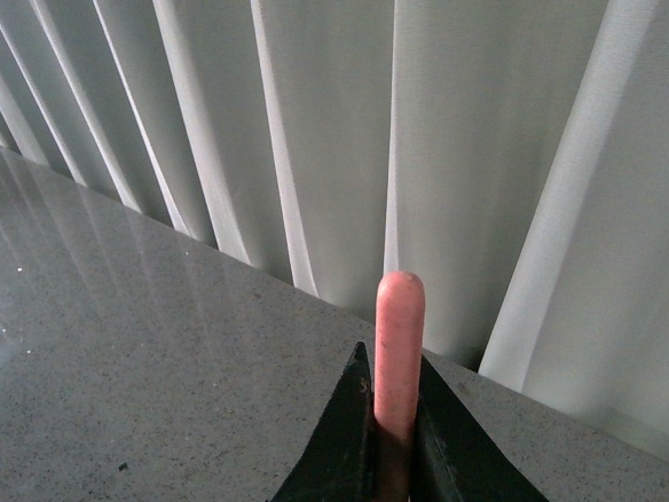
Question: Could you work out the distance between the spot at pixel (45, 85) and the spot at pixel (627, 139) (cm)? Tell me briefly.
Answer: Somewhere around 85.3 centimeters.

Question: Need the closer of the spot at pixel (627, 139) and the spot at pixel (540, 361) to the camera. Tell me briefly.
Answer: The spot at pixel (627, 139), I think.

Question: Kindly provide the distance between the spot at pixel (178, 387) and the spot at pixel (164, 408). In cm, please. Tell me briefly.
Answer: Roughly 2.6 centimeters in a straight line.

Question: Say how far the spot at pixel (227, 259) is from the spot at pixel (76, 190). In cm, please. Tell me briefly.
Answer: Estimated: 43.4 centimeters.

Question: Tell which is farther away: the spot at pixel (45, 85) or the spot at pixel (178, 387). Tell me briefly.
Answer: The spot at pixel (45, 85) is farther.

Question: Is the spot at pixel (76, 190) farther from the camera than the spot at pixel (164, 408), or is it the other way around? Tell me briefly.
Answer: The more distant is the spot at pixel (76, 190).

